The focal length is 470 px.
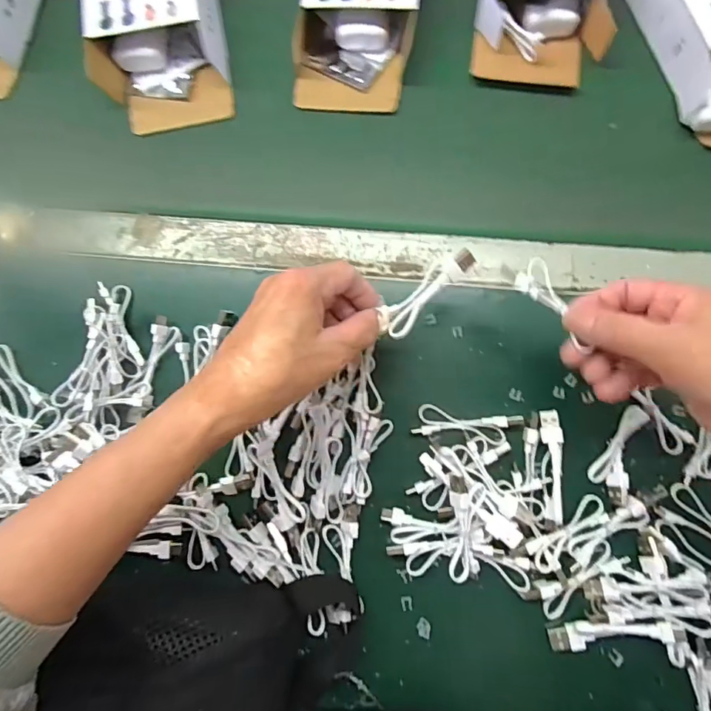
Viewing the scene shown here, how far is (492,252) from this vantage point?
0.382 meters

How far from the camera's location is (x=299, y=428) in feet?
1.170

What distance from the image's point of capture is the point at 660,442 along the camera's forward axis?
347 millimetres

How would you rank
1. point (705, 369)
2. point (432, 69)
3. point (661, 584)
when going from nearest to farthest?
point (705, 369) → point (661, 584) → point (432, 69)

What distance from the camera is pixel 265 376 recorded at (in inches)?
9.83

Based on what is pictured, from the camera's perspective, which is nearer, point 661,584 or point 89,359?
point 661,584

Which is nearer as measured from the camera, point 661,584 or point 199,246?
point 661,584

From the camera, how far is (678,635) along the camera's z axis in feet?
1.062

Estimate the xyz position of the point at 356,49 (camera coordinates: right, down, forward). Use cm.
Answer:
(0.1, -28.4, 40.4)

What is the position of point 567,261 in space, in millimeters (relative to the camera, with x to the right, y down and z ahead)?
(172, -79, 373)

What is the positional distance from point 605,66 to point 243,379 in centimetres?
41.9

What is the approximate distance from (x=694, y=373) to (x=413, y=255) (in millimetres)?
214

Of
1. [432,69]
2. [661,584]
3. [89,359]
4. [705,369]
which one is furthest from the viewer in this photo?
[432,69]

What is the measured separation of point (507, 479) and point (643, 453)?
10.2cm

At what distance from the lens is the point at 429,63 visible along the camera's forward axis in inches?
15.90

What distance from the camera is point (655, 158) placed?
1.288 ft

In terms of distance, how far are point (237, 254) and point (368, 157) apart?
150mm

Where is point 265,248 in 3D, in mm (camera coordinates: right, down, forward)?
(-76, -94, 396)

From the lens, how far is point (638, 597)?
0.337 metres

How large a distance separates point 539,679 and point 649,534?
0.403ft

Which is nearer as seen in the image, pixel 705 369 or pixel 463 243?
pixel 705 369

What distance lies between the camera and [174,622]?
349 mm

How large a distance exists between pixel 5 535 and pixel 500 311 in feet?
1.080
